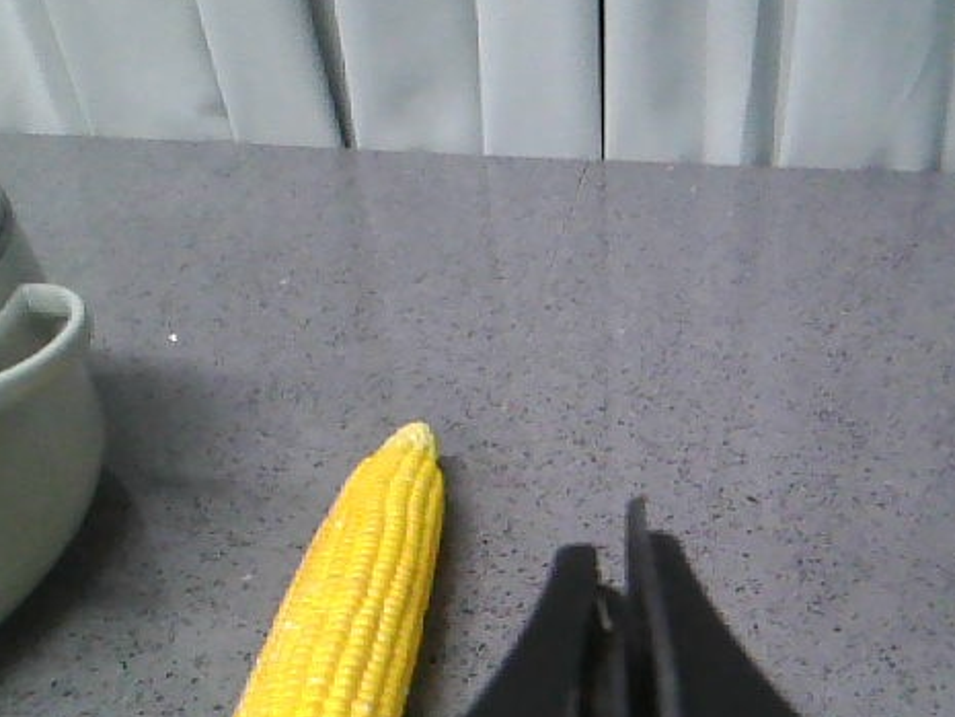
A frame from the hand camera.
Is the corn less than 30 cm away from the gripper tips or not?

Yep

